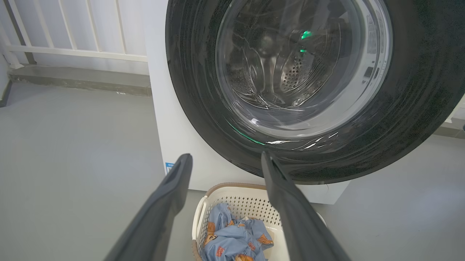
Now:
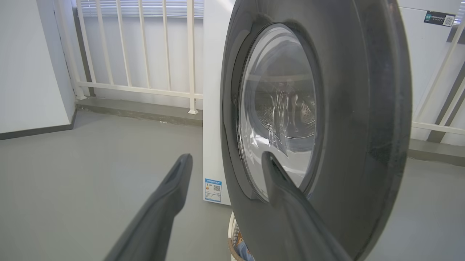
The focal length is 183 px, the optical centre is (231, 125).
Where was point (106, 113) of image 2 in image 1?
[50, 84]
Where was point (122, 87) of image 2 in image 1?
[65, 51]
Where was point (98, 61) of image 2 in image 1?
[30, 18]
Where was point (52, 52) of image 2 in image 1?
out of view
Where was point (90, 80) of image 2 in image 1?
[23, 43]
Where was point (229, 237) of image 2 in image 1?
[194, 238]
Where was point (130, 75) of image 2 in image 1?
[73, 35]
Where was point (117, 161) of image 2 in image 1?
[62, 144]
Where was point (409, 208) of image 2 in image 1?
[383, 177]
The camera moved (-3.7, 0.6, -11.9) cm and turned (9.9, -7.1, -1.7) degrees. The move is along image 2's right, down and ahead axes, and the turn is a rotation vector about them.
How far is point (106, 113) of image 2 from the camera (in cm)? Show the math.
Match in image 1: (50, 84)
Lens distortion: too large to triangulate
Depth ≈ 146.9 cm
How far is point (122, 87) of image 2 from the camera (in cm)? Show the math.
Match in image 1: (65, 51)
Lens distortion: too large to triangulate
Depth ≈ 143.2 cm
